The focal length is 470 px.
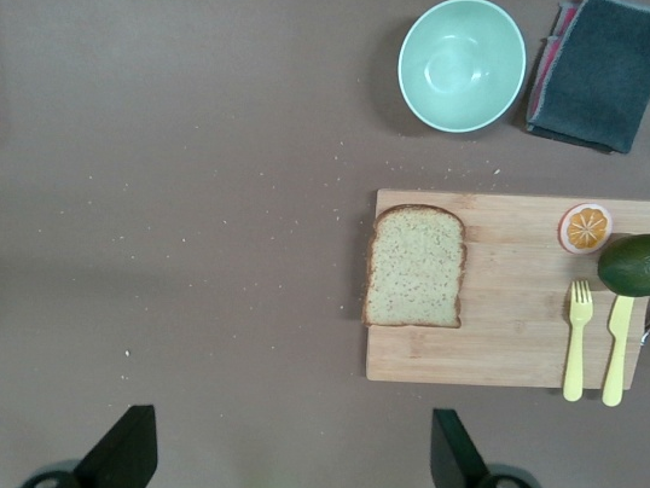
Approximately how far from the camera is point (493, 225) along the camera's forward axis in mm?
520

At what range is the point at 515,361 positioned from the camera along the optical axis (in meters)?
0.565

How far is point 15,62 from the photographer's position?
50.6 centimetres

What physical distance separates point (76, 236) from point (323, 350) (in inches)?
12.94

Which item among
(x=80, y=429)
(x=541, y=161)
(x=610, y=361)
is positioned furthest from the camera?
(x=80, y=429)

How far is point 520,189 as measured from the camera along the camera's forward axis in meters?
0.521

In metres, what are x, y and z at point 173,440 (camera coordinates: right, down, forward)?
(-0.207, 0.268, 0.633)

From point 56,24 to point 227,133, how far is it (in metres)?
0.209

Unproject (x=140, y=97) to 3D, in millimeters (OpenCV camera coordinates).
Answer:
(-201, -160, 510)

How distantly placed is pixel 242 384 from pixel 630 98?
552 mm

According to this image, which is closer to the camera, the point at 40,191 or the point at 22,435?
the point at 40,191

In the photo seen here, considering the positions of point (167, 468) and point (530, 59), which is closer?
point (530, 59)

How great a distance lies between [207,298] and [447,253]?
291mm

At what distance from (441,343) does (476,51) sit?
32.8 cm

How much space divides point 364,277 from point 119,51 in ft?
1.204

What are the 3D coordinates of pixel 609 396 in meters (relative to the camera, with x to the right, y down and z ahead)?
(0.350, 0.188, 0.565)

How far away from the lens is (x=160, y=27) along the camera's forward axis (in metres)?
0.491

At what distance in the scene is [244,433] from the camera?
2.051 feet

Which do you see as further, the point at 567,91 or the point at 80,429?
the point at 80,429

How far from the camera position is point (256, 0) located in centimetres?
48.0

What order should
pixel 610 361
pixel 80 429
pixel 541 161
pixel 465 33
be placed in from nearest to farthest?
1. pixel 465 33
2. pixel 541 161
3. pixel 610 361
4. pixel 80 429

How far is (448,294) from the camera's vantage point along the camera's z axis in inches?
20.83

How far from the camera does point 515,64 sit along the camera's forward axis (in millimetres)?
440
